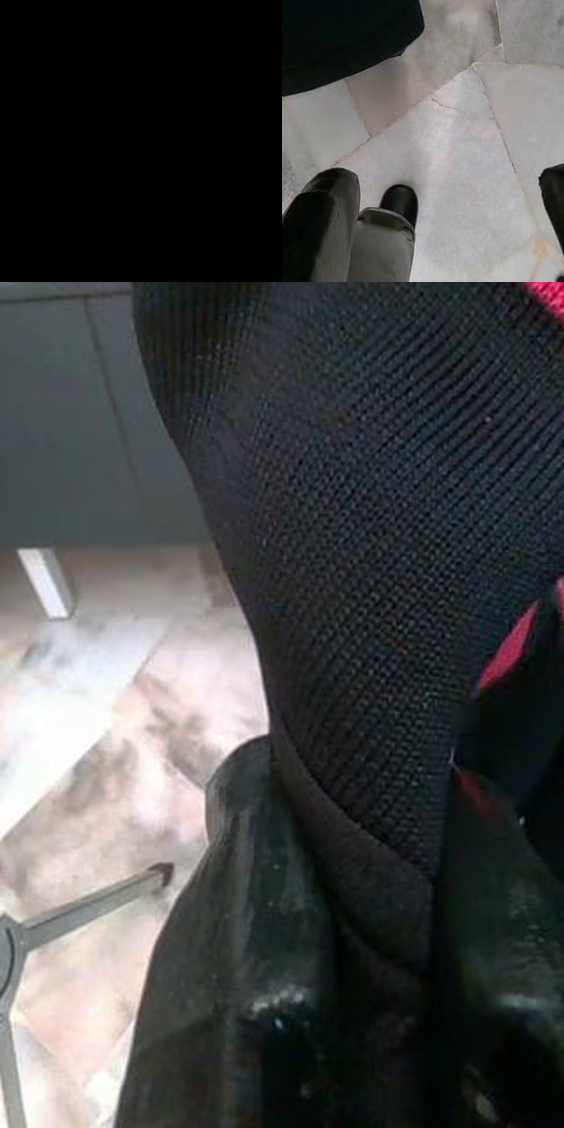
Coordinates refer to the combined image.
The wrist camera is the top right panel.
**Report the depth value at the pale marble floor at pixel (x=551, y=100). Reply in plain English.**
Measured from the camera, the pale marble floor at pixel (x=551, y=100) is 645 millimetres away.

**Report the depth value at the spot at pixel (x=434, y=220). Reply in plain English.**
Measured from the camera, the spot at pixel (x=434, y=220) is 639 millimetres away.

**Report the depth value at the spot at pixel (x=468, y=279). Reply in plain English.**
Measured from the camera, the spot at pixel (x=468, y=279) is 647 millimetres away.

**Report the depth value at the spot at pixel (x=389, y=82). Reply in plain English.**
Measured from the camera, the spot at pixel (x=389, y=82) is 627 millimetres away.

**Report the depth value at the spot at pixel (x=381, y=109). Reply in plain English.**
Measured from the camera, the spot at pixel (x=381, y=109) is 629 millimetres away.

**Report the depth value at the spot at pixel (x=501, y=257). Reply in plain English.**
Measured from the camera, the spot at pixel (x=501, y=257) is 648 millimetres away.

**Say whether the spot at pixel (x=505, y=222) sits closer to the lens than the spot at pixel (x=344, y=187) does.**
No

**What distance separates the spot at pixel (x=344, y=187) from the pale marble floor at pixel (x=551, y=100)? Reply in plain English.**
The Euclidean distance from the spot at pixel (x=344, y=187) to the pale marble floor at pixel (x=551, y=100) measures 621 millimetres.

